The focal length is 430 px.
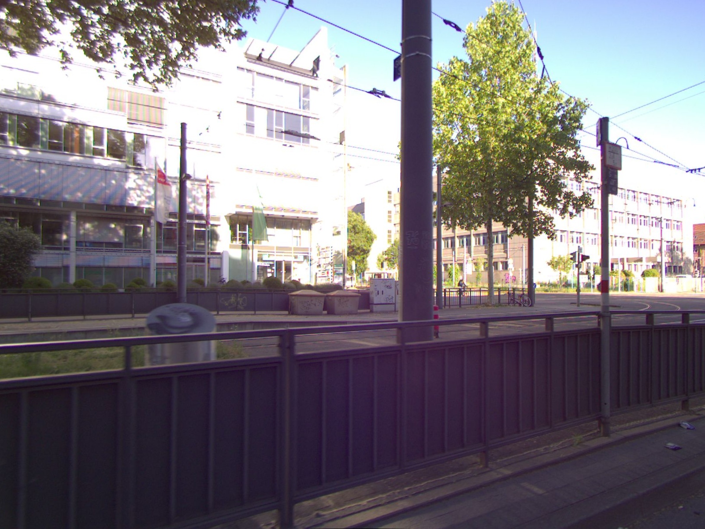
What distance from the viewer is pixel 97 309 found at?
14.6 metres

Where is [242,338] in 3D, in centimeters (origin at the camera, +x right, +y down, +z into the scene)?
(-264, 171, 1041)

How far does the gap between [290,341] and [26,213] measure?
38580 millimetres

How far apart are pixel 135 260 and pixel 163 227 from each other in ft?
28.8

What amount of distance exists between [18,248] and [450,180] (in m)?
24.4

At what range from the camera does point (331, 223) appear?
5107 cm

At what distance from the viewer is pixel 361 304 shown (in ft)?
64.1

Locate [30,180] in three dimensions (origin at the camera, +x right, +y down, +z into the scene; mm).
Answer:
(-23131, -5812, 31749)

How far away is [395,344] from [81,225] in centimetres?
3387

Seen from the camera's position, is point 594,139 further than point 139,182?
No

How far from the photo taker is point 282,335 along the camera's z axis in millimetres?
11186

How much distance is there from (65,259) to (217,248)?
11.6 m

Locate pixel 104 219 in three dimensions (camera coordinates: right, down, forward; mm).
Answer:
(-20061, -3506, 35538)

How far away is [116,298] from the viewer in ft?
48.7

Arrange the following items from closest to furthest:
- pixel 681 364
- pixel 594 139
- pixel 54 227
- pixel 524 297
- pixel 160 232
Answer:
pixel 594 139 < pixel 681 364 < pixel 524 297 < pixel 54 227 < pixel 160 232

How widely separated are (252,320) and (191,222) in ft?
97.0

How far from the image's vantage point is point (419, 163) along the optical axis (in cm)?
360

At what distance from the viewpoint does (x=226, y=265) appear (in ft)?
131

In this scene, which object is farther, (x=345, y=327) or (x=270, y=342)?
(x=345, y=327)

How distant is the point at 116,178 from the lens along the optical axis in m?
34.4

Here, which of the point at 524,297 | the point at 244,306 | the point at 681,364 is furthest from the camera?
the point at 524,297

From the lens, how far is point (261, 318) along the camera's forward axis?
1243 centimetres

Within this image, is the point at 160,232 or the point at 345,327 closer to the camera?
the point at 345,327
